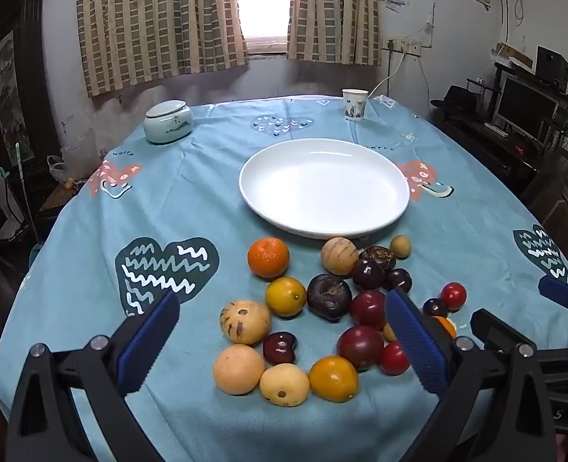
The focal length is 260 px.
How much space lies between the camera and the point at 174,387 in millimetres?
180

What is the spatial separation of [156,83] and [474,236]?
1430 millimetres

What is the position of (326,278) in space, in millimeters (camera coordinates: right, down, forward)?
(43, 48, 251)

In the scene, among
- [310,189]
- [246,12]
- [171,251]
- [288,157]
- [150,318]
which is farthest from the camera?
[246,12]

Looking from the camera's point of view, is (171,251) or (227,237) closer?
(171,251)

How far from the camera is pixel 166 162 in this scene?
48.4cm

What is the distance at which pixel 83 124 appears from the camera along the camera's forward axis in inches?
42.32

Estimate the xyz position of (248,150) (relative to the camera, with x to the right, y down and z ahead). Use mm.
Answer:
(-74, -168, 509)

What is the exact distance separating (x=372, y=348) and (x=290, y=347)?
0.069 m

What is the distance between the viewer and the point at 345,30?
2.736 ft

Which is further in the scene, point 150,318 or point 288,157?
point 288,157

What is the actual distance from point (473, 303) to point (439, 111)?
1.449 meters

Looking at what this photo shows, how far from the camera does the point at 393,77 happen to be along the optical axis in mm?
1121

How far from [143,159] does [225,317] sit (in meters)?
0.457

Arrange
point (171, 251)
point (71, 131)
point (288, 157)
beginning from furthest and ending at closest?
1. point (71, 131)
2. point (288, 157)
3. point (171, 251)

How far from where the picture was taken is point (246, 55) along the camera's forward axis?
3.306 feet

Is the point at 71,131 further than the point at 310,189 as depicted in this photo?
Yes

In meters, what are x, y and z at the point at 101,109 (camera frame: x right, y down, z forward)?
(-1.043, -0.678, 1.051)

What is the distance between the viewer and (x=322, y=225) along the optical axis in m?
0.331

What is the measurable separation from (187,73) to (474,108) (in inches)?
58.14

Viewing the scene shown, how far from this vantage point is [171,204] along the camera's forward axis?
0.377m

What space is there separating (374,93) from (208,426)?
1.471 m

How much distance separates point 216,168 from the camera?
1.482ft
